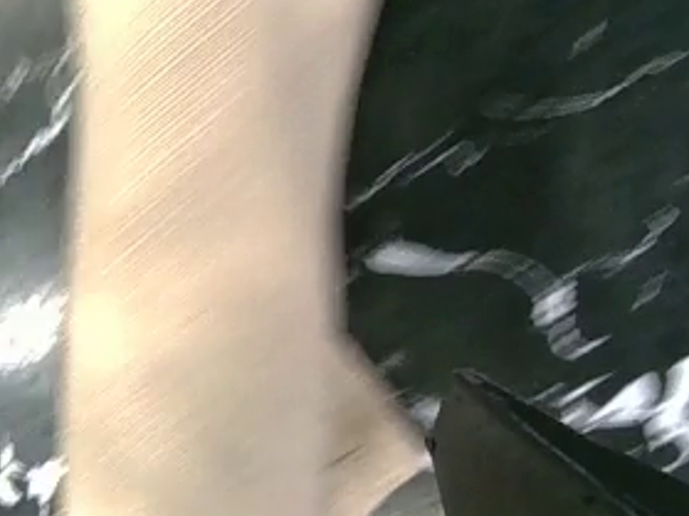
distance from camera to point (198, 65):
168 mm.
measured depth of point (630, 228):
210 mm.
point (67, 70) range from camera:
196 mm.
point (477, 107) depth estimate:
203 mm.
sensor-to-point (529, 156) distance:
206 mm.
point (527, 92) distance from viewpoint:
204 mm.
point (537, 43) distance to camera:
202 mm.
